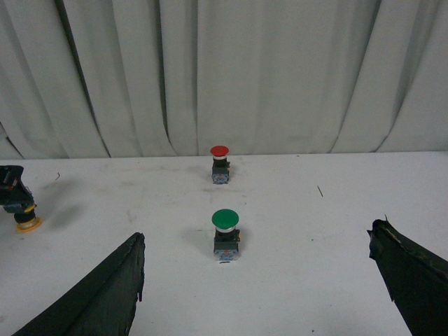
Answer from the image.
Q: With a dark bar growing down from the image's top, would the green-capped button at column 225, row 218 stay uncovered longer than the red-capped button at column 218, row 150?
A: yes
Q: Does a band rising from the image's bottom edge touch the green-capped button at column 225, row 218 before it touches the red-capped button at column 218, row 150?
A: yes
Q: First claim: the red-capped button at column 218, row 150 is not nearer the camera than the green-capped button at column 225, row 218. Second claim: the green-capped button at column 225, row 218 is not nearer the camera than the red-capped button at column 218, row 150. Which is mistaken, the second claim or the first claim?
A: the second claim
